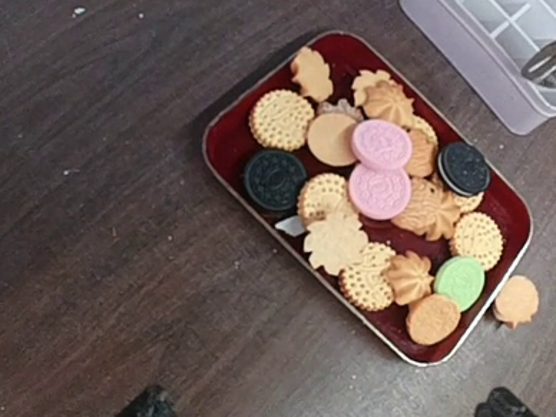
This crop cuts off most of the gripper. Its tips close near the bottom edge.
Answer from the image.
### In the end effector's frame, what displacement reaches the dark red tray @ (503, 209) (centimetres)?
right 14.8, down 10.5, forward 27.3

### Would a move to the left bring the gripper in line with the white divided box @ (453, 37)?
no

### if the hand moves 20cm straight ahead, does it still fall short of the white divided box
yes

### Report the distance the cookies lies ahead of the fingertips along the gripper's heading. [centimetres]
23.9

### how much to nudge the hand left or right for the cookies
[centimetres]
right 2.9

